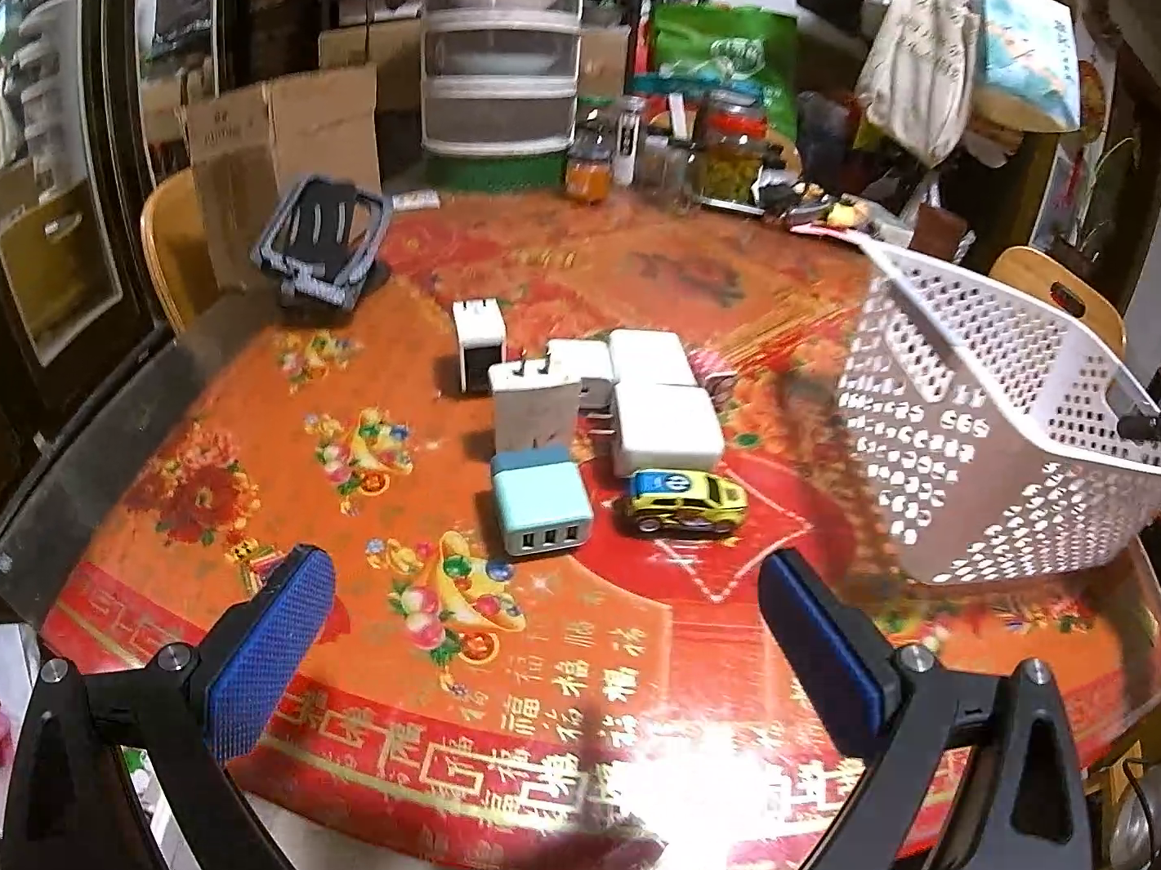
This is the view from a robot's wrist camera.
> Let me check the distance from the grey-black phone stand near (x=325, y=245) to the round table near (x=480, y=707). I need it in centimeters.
That's roughly 40.0 cm.
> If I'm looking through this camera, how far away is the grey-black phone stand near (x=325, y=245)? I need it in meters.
The depth is 0.417 m.
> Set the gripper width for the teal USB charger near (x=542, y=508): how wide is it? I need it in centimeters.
I'd say 4.6 cm.
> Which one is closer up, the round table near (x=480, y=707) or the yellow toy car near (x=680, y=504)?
The round table is closest.
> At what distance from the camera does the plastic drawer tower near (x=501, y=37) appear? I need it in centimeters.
60.2 cm.
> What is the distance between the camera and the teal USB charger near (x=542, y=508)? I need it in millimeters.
I'd estimate 239 mm.
